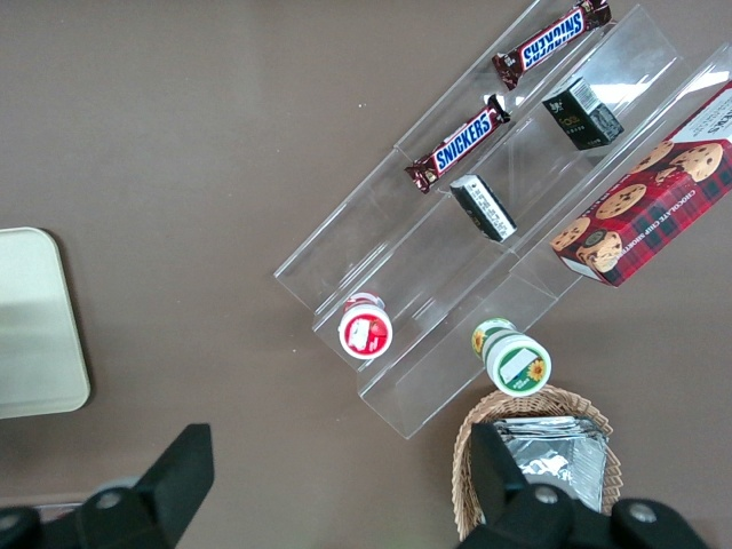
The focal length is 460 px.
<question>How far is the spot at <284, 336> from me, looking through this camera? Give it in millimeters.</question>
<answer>approx. 622mm</answer>
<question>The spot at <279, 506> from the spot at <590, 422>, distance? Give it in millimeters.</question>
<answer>approx. 447mm</answer>
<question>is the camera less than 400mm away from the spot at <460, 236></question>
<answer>no</answer>
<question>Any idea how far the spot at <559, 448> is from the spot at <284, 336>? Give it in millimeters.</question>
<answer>approx. 384mm</answer>
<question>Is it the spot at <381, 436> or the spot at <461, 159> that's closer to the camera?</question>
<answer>the spot at <461, 159></answer>
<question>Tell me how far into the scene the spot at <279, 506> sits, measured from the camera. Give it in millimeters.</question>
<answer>approx. 662mm</answer>
